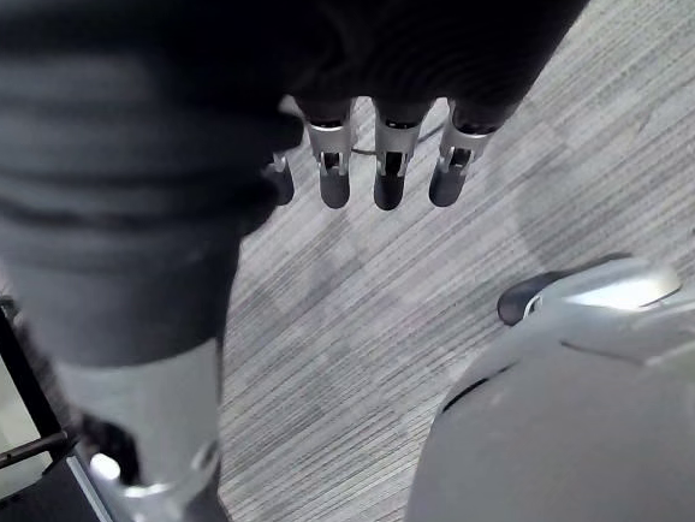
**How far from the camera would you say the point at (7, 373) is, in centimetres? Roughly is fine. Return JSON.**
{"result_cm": 86}

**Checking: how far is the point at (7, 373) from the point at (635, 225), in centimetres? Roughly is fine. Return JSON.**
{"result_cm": 132}

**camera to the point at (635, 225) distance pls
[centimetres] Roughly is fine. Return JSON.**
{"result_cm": 51}

